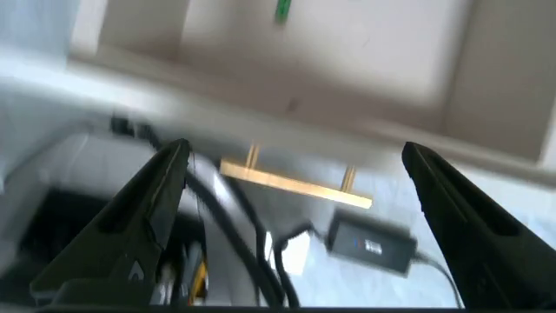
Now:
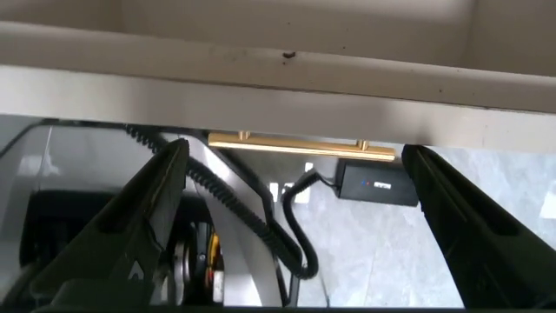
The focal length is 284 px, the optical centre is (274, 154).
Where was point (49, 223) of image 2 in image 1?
[56, 223]
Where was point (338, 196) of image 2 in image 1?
[329, 251]
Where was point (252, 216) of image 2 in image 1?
[243, 245]
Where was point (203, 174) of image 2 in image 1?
[208, 198]
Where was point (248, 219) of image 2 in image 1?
[239, 249]
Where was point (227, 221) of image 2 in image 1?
[219, 248]
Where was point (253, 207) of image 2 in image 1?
[246, 236]
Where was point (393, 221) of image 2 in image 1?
[382, 290]
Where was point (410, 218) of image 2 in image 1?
[399, 290]
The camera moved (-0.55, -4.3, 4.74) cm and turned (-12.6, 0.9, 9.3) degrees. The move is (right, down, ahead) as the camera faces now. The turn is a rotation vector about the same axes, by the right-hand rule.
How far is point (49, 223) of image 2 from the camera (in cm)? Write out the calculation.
Same point in image 1: (56, 223)
Lens distortion: small
Corrected for the turn = (56, 223) rotated by (12.6, -0.9, -9.3) degrees = (67, 193)
Parallax in y = 193 − 223 = -30 px
Pixels from centre = 193 − 154 = 39 px
Depth = (focal length × move down − pixels from centre × move ahead) ÷ parallax = (284 × (-4.3) − 39 × 4.74) ÷ (-30) = (-1221.2 − 184.86) ÷ (-30) = -1406.06 ÷ (-30) = 46.9 cm
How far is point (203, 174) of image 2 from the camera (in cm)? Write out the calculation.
Same point in image 1: (208, 198)
Lens distortion: small
Corrected for the turn = (208, 198) rotated by (12.6, -0.9, -9.3) degrees = (207, 146)
Parallax in y = 146 − 174 = -28 px
Pixels from centre = 146 − 154 = -8 px
Depth = (focal length × move down − pixels from centre × move ahead) ÷ parallax = (284 × (-4.3) − (-8) × 4.74) ÷ (-28) = (-1221.2 − (-37.92)) ÷ (-28) = -1183.28 ÷ (-28) = 42.3 cm
